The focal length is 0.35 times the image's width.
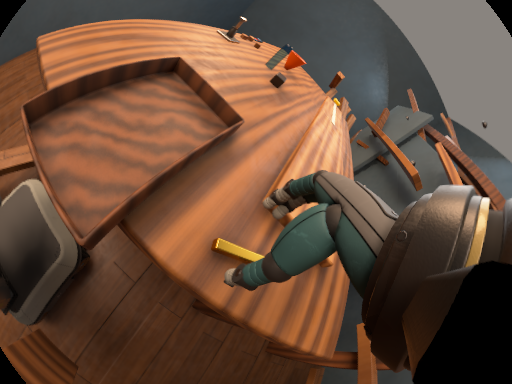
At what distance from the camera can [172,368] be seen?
19.73 inches

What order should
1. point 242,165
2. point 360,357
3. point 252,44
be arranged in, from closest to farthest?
point 242,165
point 360,357
point 252,44

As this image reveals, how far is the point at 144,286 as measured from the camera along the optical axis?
642 millimetres

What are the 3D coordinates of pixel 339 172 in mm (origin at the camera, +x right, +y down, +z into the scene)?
(283, -66, 563)

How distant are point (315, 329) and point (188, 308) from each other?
0.721 meters

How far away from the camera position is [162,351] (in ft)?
1.732

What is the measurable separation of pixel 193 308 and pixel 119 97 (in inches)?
36.20

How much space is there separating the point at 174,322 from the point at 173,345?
0.422 feet

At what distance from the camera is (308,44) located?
230.8 cm

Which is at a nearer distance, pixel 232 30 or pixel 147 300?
pixel 232 30

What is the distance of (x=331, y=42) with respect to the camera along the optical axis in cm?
212.4

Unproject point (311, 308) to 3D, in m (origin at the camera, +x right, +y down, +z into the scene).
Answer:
(0.103, 0.216, 0.276)

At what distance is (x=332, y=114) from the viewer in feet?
3.278

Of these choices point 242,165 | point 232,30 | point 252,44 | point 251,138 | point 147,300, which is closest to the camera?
point 242,165

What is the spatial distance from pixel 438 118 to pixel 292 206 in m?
3.978

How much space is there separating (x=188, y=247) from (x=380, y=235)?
19.5 centimetres

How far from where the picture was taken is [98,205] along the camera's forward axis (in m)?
0.138

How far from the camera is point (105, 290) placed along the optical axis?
1.670ft

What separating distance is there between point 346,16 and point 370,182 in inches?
113.62

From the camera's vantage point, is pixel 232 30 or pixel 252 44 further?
pixel 252 44

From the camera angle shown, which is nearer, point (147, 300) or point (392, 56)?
point (147, 300)

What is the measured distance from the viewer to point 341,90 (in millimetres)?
2587

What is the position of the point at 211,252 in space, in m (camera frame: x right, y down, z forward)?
(-0.055, 0.075, 0.211)
